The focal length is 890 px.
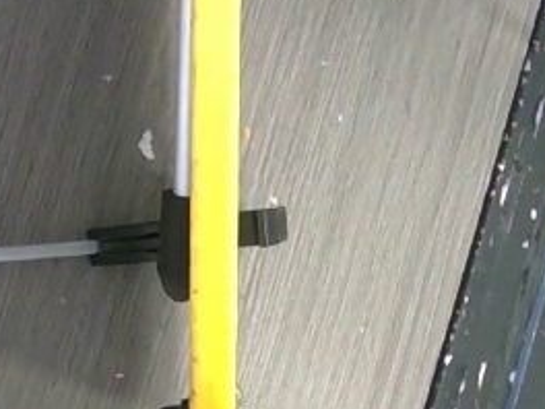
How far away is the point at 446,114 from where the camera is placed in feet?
1.42

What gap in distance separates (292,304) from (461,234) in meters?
0.11

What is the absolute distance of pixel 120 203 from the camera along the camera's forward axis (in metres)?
0.32

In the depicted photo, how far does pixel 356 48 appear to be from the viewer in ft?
1.28

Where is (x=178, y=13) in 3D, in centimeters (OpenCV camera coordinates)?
(-3.4, -6.7, 33.0)

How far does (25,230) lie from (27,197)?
0.036ft

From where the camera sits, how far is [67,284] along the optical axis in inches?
11.91

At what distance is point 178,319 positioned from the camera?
33.3cm

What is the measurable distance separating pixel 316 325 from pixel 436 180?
0.319 ft

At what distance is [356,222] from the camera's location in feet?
1.29

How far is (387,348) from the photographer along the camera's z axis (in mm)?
411

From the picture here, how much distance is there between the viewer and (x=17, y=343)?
290mm

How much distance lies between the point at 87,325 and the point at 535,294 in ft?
0.89

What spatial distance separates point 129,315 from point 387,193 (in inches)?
5.60

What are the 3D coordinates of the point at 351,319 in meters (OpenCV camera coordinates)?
(0.035, 0.051, 0.395)

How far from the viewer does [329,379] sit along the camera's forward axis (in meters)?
0.39

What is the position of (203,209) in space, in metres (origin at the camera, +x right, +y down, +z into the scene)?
(-0.008, 0.001, 0.108)
